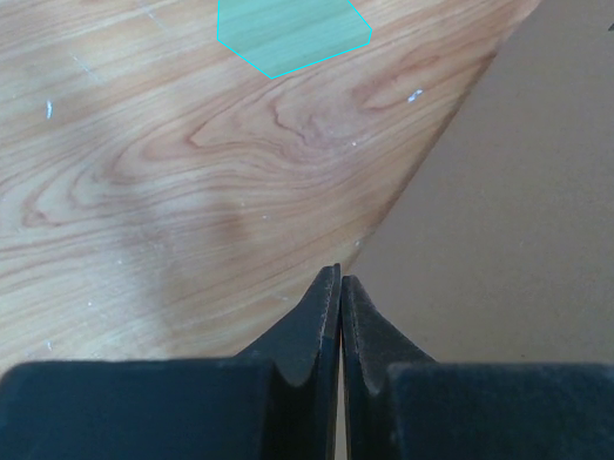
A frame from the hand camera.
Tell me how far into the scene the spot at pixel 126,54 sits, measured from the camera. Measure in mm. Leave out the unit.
198

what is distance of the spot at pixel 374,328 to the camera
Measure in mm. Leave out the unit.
95

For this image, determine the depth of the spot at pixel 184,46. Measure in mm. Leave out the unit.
202

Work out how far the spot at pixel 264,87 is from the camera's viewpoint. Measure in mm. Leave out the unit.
212

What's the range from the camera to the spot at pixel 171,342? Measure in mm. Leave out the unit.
227

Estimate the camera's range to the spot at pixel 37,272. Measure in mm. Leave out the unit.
209

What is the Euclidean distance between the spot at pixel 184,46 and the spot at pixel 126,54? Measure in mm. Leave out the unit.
24

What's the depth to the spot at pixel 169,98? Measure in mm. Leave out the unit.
205

